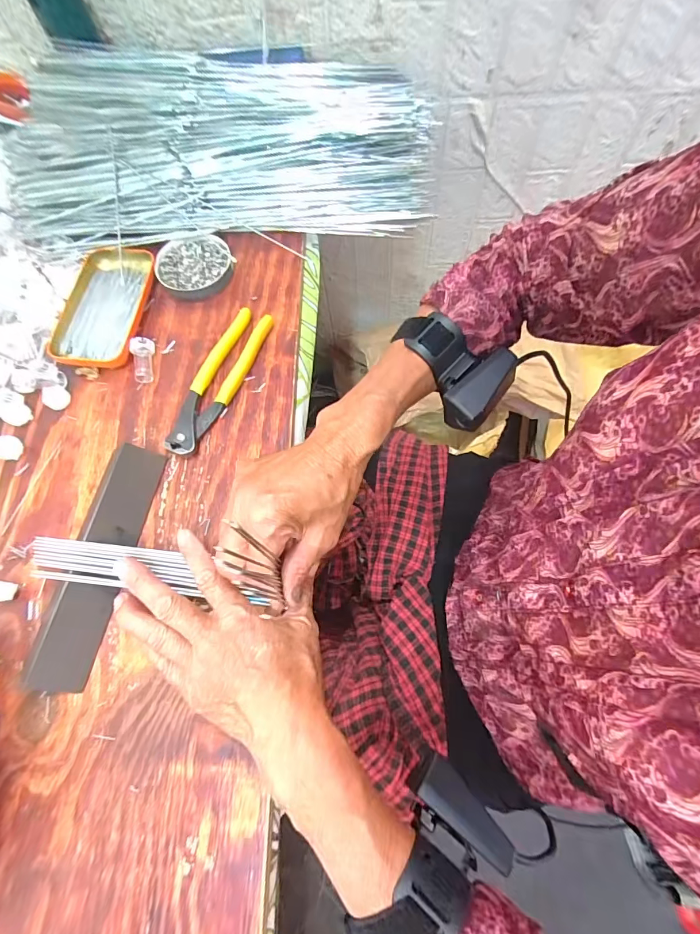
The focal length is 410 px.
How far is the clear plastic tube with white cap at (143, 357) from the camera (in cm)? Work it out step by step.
Edge pixels: (142, 336), (142, 384)
Real span parallel to the image plane ≈ 4.7 cm
Apparent span = 384 − 336 = 48 px
Depth = focal length × real span / apparent span = 410 × 4.7 / 48 = 40.1 cm
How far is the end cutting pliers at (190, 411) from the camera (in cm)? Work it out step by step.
Edge pixels: (264, 314), (178, 456)
Real span parallel to the image plane ≈ 16.1 cm
Apparent span = √((264 − 178)² + (456 − 314)²) = 166 px
Depth = focal length × real span / apparent span = 410 × 16.1 / 166 = 39.8 cm
